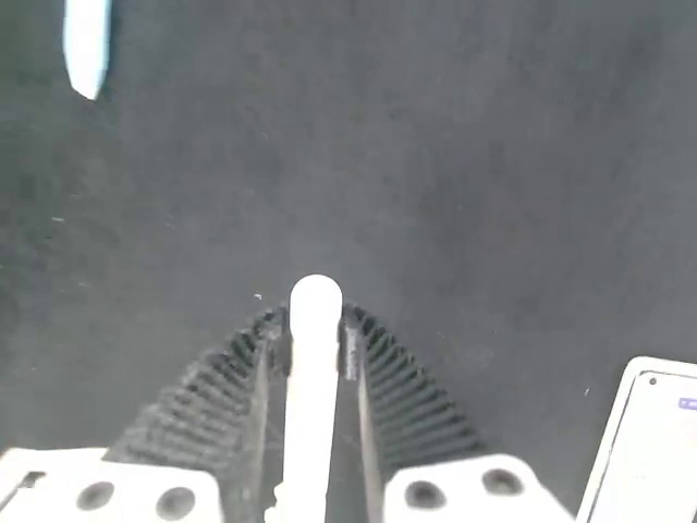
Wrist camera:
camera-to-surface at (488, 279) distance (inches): 10
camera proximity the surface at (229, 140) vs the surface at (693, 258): surface at (229, 140)
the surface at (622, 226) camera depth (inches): 10
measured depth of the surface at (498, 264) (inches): 10
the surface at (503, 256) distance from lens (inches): 10
